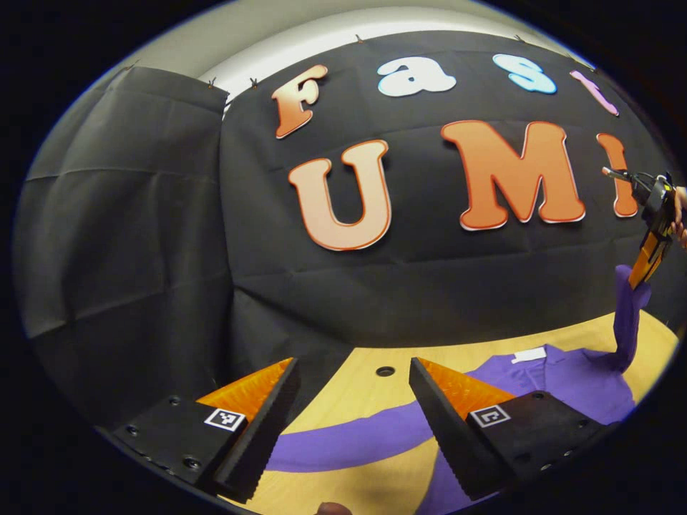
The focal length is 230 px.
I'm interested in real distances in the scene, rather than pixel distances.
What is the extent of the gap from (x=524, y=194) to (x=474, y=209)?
0.517 feet

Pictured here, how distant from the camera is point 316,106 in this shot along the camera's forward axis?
63.9 centimetres

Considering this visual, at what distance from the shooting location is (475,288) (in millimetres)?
560

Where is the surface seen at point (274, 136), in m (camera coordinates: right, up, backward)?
(-0.267, 0.526, -0.734)

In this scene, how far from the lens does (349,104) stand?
23.15 inches

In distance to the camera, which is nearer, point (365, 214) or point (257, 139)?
point (365, 214)

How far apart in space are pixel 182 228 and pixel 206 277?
22.0cm

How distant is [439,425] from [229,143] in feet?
3.650

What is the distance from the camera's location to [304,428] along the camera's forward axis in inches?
14.40

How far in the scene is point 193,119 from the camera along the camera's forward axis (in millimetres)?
639

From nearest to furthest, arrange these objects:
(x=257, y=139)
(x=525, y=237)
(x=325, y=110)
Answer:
(x=525, y=237) < (x=325, y=110) < (x=257, y=139)

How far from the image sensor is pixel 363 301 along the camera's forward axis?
704 millimetres

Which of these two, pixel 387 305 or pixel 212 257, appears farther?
pixel 212 257

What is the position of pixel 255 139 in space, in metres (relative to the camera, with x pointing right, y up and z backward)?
(-0.359, 0.545, -0.765)

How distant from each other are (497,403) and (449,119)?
0.673 m

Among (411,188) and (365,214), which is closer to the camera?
(411,188)

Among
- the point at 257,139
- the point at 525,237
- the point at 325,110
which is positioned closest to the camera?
the point at 525,237

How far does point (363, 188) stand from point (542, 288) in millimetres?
633

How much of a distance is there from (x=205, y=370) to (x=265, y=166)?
2.864 feet

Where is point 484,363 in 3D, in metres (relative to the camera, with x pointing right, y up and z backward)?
(0.381, -0.328, -0.474)

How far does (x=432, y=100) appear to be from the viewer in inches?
18.32

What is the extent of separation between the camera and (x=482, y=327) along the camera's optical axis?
1.924 feet

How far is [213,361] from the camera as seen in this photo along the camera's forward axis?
0.663 m
